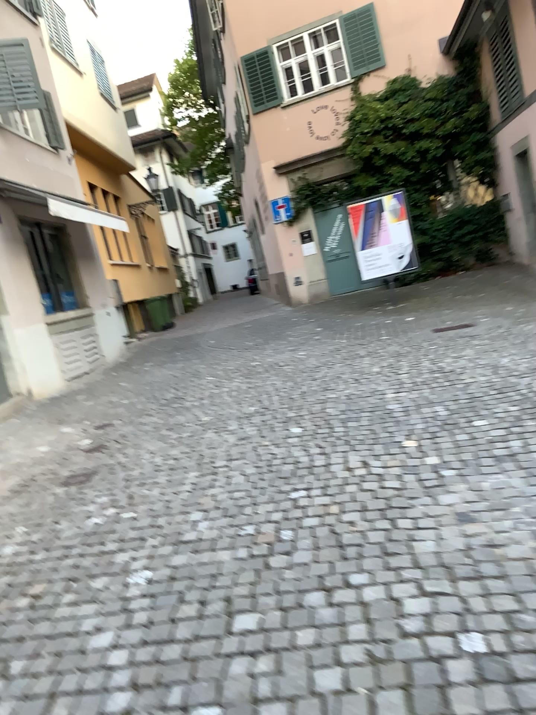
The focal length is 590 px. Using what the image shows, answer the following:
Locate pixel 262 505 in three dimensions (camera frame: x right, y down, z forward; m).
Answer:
(-0.02, 0.86, 3.28)

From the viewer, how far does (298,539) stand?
2.83 meters

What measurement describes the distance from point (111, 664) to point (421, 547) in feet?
4.36

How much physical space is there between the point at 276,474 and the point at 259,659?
1.68 metres

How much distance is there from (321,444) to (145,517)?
132 cm

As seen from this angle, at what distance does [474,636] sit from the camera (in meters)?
1.96

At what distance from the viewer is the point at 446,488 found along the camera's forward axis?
3092mm

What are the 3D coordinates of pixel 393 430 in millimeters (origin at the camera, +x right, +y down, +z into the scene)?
(883, 559, 4125)

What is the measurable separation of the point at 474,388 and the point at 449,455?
4.41 ft

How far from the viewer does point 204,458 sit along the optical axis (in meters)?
4.28

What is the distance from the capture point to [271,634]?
7.10 feet

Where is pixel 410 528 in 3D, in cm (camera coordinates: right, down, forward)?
(66, 82, 274)

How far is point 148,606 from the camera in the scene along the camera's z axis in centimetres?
250

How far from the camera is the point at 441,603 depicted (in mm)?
2156

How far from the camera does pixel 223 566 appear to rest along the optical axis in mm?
2697

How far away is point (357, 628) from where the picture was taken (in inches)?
82.7

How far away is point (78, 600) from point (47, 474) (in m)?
1.95
